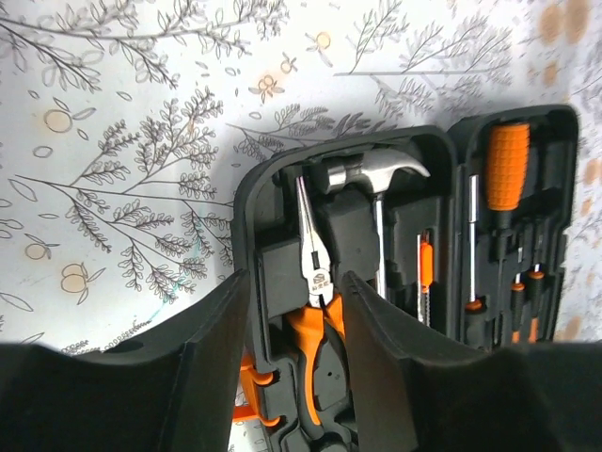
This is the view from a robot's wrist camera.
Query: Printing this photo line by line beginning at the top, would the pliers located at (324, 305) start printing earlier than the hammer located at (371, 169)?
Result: no
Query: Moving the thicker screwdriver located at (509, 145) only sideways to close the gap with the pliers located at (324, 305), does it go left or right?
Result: left
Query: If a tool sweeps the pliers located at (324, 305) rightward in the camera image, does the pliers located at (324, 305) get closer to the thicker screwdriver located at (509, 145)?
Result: yes
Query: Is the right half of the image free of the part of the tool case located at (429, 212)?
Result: no
